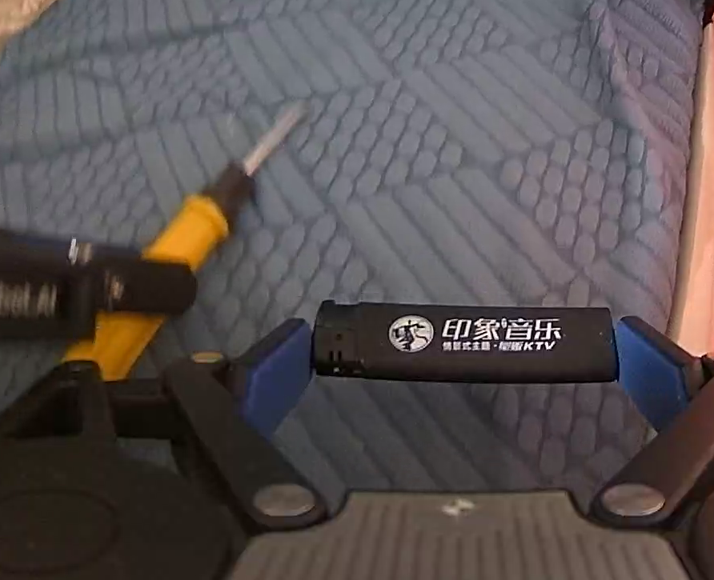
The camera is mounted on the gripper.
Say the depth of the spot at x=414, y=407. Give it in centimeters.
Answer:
Roughly 19.4 cm.
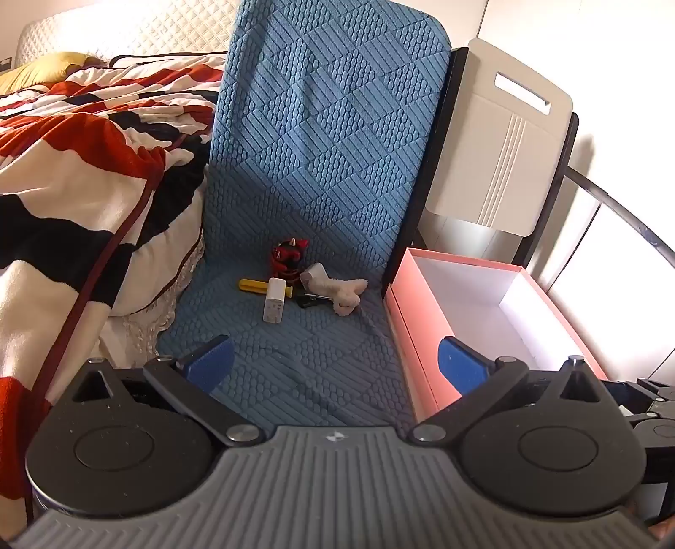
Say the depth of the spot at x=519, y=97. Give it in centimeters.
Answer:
Roughly 47.8 cm.
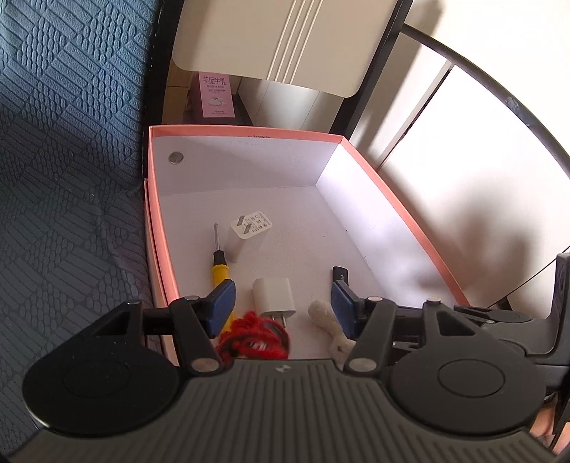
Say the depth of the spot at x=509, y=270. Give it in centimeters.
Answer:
Roughly 32.4 cm.
